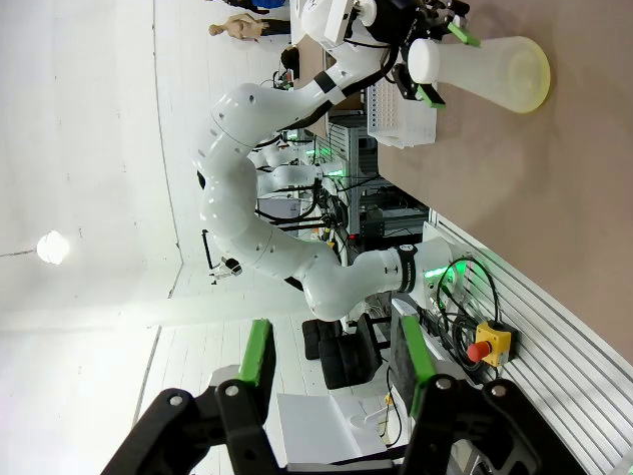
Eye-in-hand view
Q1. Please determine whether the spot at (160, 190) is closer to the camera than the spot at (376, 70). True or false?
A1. false

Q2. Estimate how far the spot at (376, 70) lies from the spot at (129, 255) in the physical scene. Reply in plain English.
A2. Best guess: 14.7 feet.

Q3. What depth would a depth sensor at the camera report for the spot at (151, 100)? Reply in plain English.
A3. Depth: 11.8 feet.

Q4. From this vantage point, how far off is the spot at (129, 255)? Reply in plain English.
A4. Roughly 14.0 feet from the viewpoint.

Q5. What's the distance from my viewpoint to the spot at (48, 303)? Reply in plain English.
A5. 12.0 feet from the camera.

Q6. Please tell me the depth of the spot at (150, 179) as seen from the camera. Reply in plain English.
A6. Depth: 13.0 feet.

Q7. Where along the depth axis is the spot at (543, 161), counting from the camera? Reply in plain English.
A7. About 1.3 feet.

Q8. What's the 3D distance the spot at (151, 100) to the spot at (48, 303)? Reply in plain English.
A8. They're about 9.2 feet apart.

